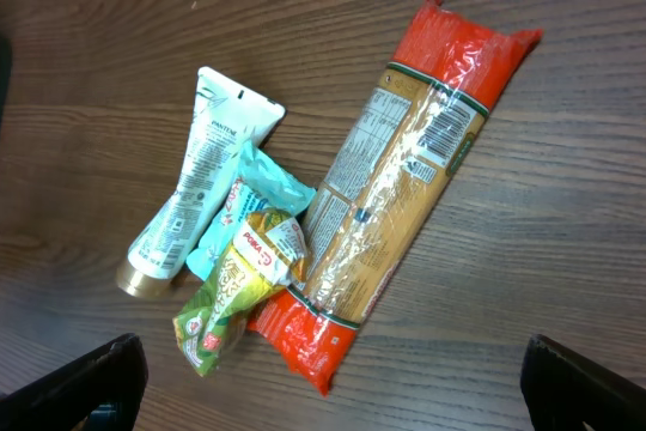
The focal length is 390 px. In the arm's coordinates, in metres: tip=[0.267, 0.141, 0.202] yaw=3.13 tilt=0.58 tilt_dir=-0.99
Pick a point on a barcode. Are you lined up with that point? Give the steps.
Barcode: pixel (444, 135)
Where the gripper would land: (430, 272)
Error right in the image ≈ 0.014 m
Error up in the image ≈ 0.096 m
Image right, in the arm's axes = (cos(yaw), sin(yaw)) = (cos(3.13), sin(3.13)) = (-1.000, 0.012)
Image up, in the arm's axes = (-sin(yaw), cos(yaw)) = (-0.012, -1.000)
Move = error right * image right + error up * image up = 0.014 * (-1.000, 0.012) + 0.096 * (-0.012, -1.000) = (-0.015, -0.096) m
Target = tip + move = (0.267, 0.141) + (-0.015, -0.096) = (0.252, 0.045) m
Distance to move = sqrt((-0.015)^2 + (-0.096)^2) = 0.097 m
Lined up (within 0.02 m)? 0.097 >= 0.02, so no
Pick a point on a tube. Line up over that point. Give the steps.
Tube: pixel (236, 115)
Where the gripper would land: (430, 272)
Error right in the image ≈ -0.154 m
Error up in the image ≈ 0.128 m
Image right, in the arm's axes = (cos(yaw), sin(yaw)) = (cos(3.13), sin(3.13)) = (-1.000, 0.012)
Image up, in the arm's axes = (-sin(yaw), cos(yaw)) = (-0.012, -1.000)
Move = error right * image right + error up * image up = -0.154 * (-1.000, 0.012) + 0.128 * (-0.012, -1.000) = (0.152, -0.130) m
Target = tip + move = (0.267, 0.141) + (0.152, -0.130) = (0.419, 0.011) m
Distance to move = sqrt(0.152^2 + (-0.130)^2) = 0.200 m
Already lined up (within 0.02 m)? 0.200 >= 0.02, so no
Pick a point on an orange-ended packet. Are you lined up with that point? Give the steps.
Orange-ended packet: pixel (457, 60)
Where the gripper would land: (430, 272)
Error right in the image ≈ 0.023 m
Error up in the image ≈ 0.145 m
Image right, in the arm's axes = (cos(yaw), sin(yaw)) = (cos(3.13), sin(3.13)) = (-1.000, 0.012)
Image up, in the arm's axes = (-sin(yaw), cos(yaw)) = (-0.012, -1.000)
Move = error right * image right + error up * image up = 0.023 * (-1.000, 0.012) + 0.145 * (-0.012, -1.000) = (-0.025, -0.145) m
Target = tip + move = (0.267, 0.141) + (-0.025, -0.145) = (0.242, -0.004) m
Distance to move = sqrt((-0.025)^2 + (-0.145)^2) = 0.147 m
Lined up (within 0.02 m)? 0.147 >= 0.02, so no
